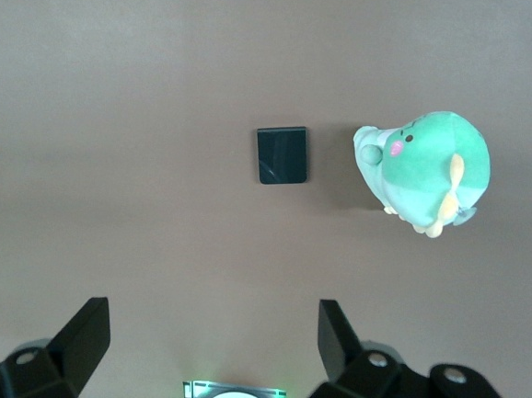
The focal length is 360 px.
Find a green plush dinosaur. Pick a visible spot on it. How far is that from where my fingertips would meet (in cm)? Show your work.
Where the fingertips would meet: at (217, 308), depth ~ 16.4 cm
Green plush dinosaur: at (425, 167), depth ~ 34.9 cm
Forward = object depth - fingertip depth = 34.9 - 16.4 = 18.5 cm
Right of the fingertips ~ 19.3 cm
Down from the fingertips ~ -7.1 cm
Total distance = sqrt(forward**2 + right**2 + down**2) = sqrt(18.5**2 + 19.3**2 + (-7.1)**2) = 27.7 cm
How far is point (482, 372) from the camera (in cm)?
59.4
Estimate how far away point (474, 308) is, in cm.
56.7
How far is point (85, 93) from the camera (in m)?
0.548
